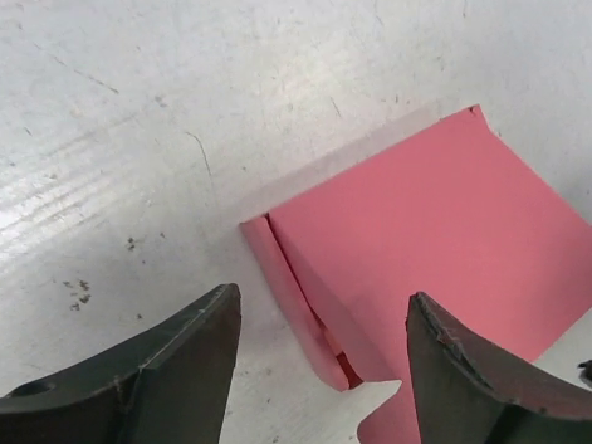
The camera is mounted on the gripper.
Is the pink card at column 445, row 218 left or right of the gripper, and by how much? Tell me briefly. Something like 4.7 cm right.
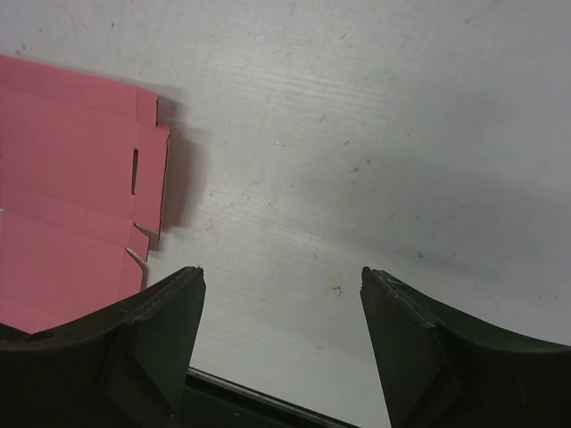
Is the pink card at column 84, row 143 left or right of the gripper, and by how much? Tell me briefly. Something like 14.5 cm left.
